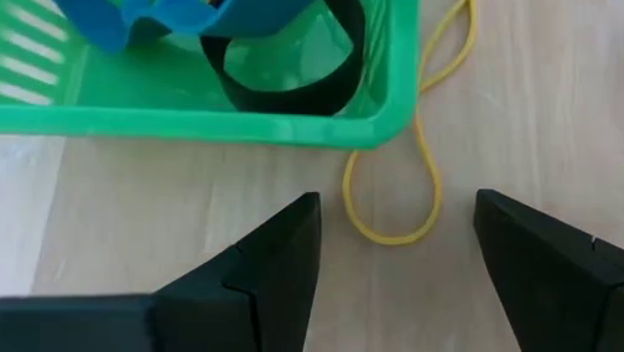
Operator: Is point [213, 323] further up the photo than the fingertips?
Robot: No.
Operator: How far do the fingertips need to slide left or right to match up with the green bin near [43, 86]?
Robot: Looks like 4in left.
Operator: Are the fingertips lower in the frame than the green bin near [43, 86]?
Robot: Yes.
